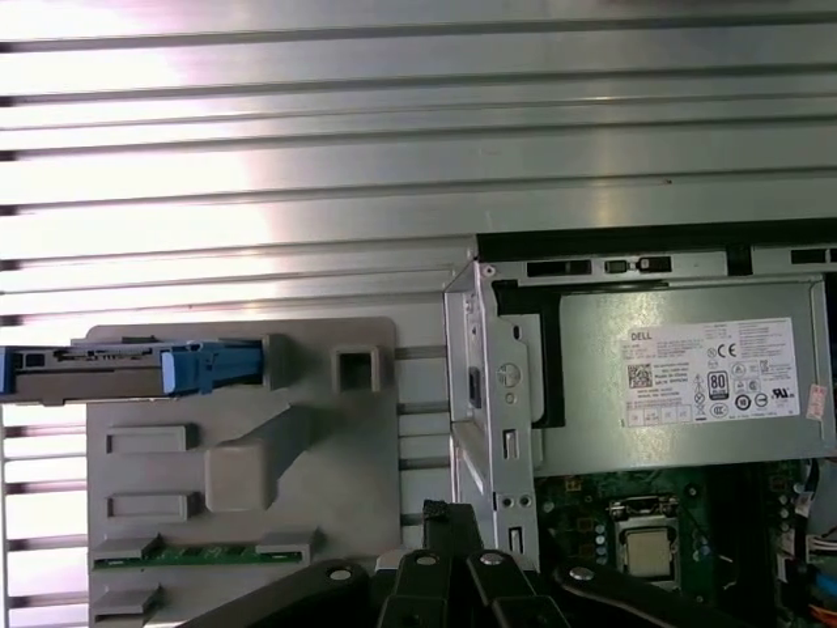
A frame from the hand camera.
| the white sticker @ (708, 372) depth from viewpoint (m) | 0.219 |
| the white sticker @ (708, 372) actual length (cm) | 7.5 |
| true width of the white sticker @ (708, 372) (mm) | 42 |
